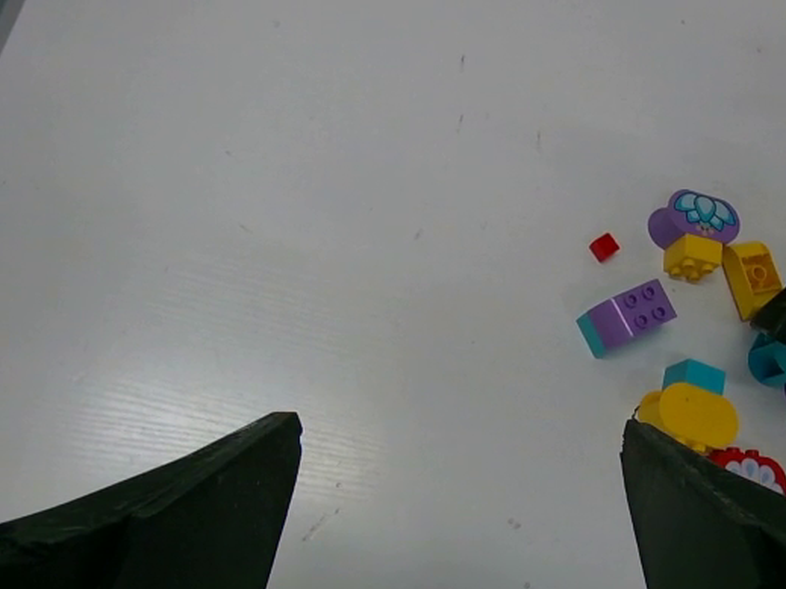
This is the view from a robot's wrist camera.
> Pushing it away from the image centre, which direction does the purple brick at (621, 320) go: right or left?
right
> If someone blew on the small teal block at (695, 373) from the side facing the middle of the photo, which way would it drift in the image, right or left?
right
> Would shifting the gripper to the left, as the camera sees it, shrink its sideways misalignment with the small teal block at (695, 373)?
no
